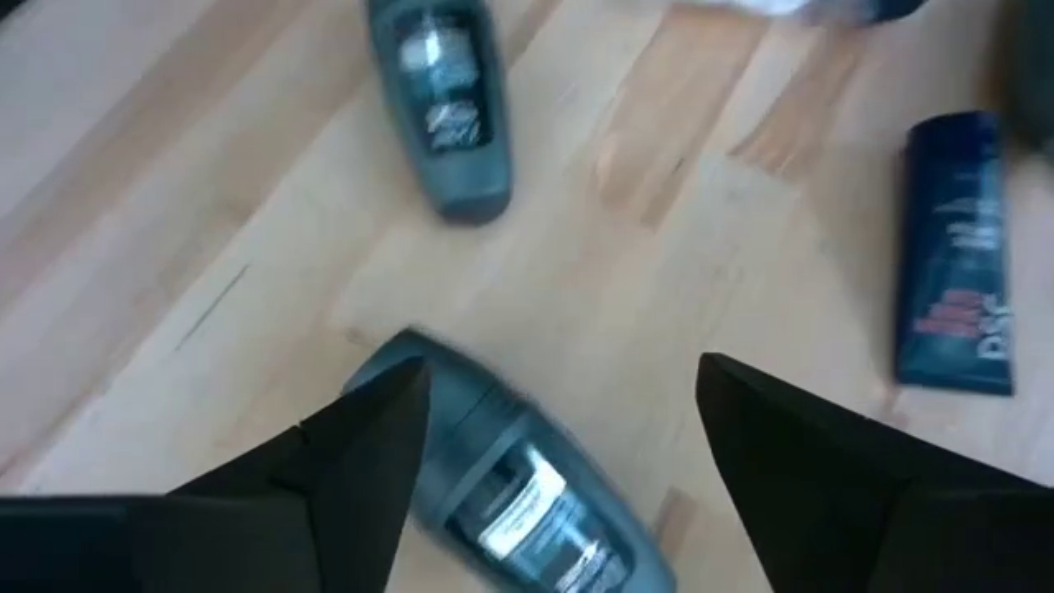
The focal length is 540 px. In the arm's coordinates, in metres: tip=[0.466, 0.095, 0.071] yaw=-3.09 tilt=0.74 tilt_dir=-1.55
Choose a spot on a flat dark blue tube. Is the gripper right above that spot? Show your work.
Flat dark blue tube: at (954, 249)
Where the gripper would land: (557, 416)
Gap right in the picture: about 0.147 m
Gap up in the picture: about 0.062 m
Picture right, in the arm's axes = (cos(yaw), sin(yaw)) = (cos(-3.09), sin(-3.09)) = (-0.999, -0.052)
Picture up, in the arm's axes = (-sin(yaw), cos(yaw)) = (0.052, -0.999)
Move = gap right * picture right + gap up * picture up = 0.147 * (-0.999, -0.052) + 0.062 * (0.052, -0.999) = (-0.144, -0.070) m
Goal = tip + move = (0.466, 0.095) + (-0.144, -0.070) = (0.322, 0.025) m
Distance to move = sqrt((-0.144)^2 + (-0.070)^2) = 0.160 m
Lined up (within 0.02 m)? 0.160 >= 0.02, so no
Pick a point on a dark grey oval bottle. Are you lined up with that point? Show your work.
Dark grey oval bottle: at (513, 493)
Where the gripper would land: (557, 416)
Gap right in the picture: about -0.012 m
Gap up in the picture: about -0.020 m
Picture right, in the arm's axes = (cos(yaw), sin(yaw)) = (cos(-3.09), sin(-3.09)) = (-0.999, -0.052)
Picture up, in the arm's axes = (-sin(yaw), cos(yaw)) = (0.052, -0.999)
Move = gap right * picture right + gap up * picture up = -0.012 * (-0.999, -0.052) + (-0.020) * (0.052, -0.999) = (0.011, 0.021) m
Goal = tip + move = (0.466, 0.095) + (0.011, 0.021) = (0.477, 0.116) m
Distance to move = sqrt(0.011^2 + 0.021^2) = 0.024 m
Lined up (within 0.02 m)? 0.024 >= 0.02, so no
